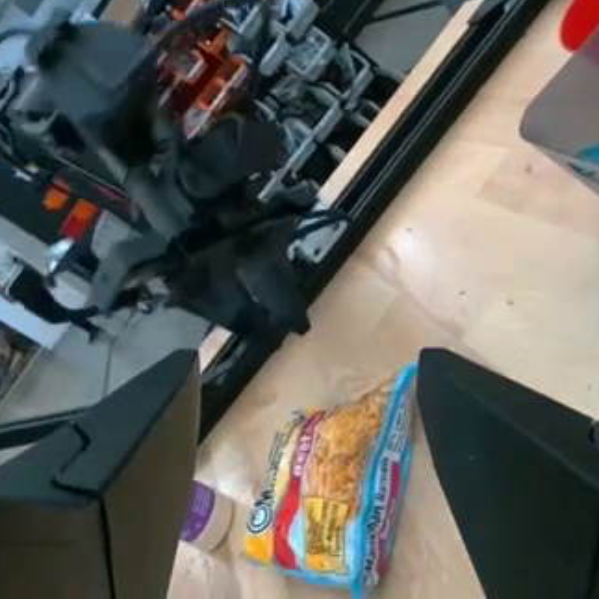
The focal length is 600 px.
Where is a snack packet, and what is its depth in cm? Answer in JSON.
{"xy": [323, 518], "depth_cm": 33.6}
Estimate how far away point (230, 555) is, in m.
0.462
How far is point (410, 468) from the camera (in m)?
0.359
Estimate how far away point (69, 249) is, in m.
4.378
